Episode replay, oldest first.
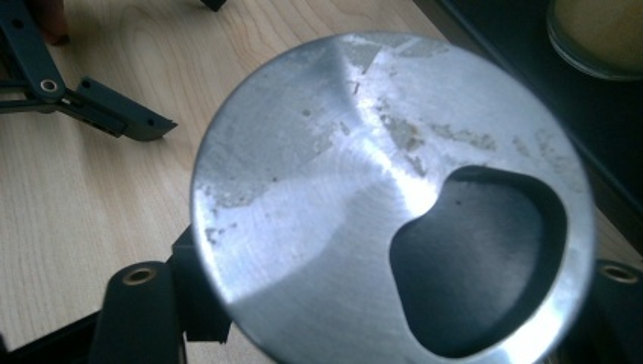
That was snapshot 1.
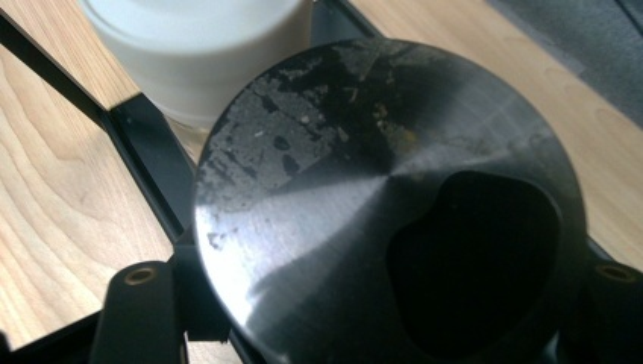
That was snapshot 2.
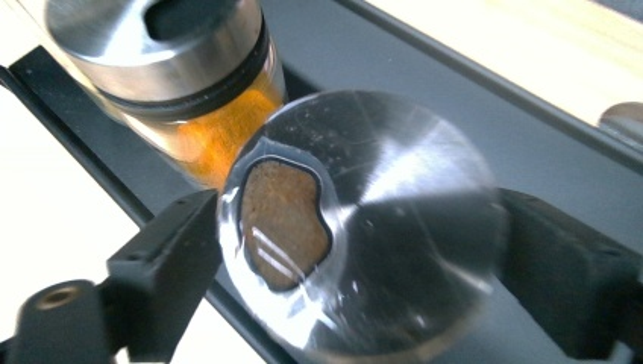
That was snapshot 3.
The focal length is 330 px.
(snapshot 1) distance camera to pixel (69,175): 0.19m
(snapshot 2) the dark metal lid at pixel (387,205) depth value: 0.07m
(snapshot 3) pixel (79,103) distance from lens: 0.25m
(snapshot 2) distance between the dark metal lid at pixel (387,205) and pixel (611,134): 0.31m
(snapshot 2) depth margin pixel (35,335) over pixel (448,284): 0.14m
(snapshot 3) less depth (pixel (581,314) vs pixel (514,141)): pixel (581,314)
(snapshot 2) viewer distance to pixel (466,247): 0.06m
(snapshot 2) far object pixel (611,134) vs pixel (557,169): pixel (611,134)
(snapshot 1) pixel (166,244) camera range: 0.17m
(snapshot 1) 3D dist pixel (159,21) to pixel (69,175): 0.14m
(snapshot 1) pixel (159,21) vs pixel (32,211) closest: pixel (32,211)
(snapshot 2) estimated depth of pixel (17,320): 0.20m
